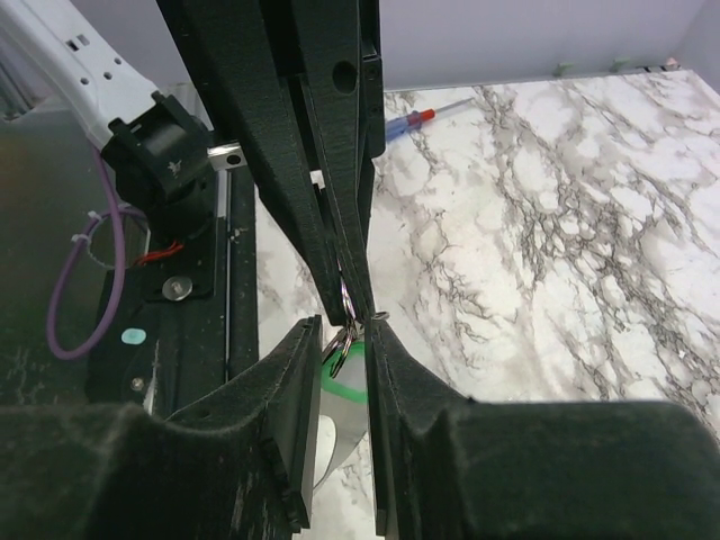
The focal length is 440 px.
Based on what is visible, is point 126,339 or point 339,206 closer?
point 339,206

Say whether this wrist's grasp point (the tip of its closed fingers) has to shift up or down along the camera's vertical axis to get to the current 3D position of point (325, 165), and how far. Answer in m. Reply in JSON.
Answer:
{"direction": "up", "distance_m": 0.054}

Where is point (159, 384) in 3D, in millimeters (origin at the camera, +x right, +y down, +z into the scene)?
(-183, 100, 393)

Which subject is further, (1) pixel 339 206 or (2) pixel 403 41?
(2) pixel 403 41

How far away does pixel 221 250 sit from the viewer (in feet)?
1.578

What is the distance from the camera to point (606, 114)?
2.086 ft

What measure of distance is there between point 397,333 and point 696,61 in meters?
0.716

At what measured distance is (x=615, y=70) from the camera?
75.1 cm

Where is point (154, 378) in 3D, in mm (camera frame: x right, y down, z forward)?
(-189, 95, 396)

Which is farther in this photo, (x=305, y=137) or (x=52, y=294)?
(x=52, y=294)

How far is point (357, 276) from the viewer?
0.151m

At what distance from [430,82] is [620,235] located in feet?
1.296

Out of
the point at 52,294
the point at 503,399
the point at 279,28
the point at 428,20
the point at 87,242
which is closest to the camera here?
the point at 279,28

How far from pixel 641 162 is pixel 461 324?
364 mm

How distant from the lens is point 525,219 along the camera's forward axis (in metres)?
0.514

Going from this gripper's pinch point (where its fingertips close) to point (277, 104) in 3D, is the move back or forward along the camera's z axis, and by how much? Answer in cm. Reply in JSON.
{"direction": "back", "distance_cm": 1.8}

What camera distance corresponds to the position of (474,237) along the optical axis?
0.497 metres

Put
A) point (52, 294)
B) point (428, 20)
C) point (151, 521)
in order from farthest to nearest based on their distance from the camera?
point (428, 20) → point (52, 294) → point (151, 521)

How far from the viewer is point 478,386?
397mm

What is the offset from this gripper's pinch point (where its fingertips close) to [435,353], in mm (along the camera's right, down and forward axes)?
(74, 56, 266)

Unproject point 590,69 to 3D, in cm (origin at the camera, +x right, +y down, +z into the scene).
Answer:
(39.0, -35.1, 75.1)

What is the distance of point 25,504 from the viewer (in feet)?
0.096

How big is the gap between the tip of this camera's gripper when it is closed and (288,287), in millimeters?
316

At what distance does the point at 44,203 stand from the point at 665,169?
77.6 centimetres

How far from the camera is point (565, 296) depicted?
453mm

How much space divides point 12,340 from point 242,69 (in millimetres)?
435

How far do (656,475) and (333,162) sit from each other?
12.5 cm
